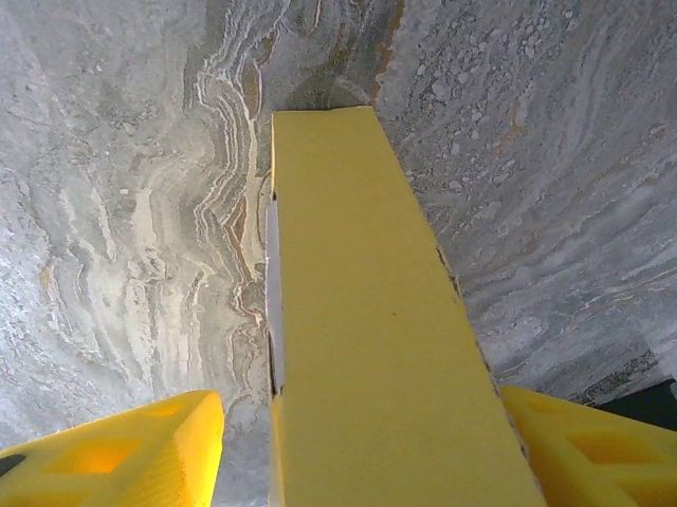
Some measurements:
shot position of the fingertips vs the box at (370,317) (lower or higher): Lower.
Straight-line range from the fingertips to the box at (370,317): 0.03 m.
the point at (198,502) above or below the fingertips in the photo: Below.
